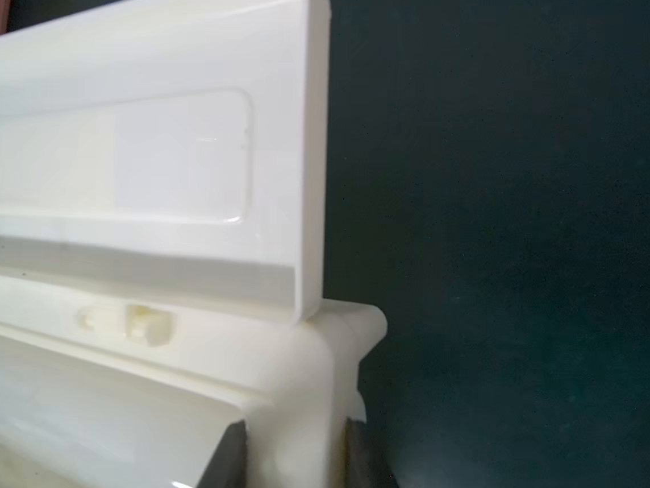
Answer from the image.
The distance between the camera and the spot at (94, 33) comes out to 9.9 centimeters.
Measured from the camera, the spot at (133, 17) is 9.6 centimeters away.
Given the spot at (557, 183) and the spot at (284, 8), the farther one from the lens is the spot at (557, 183).
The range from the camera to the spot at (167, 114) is 9.6 centimeters.
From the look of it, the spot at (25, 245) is 11.1 centimeters from the camera.
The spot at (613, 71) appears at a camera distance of 15.1 centimeters.
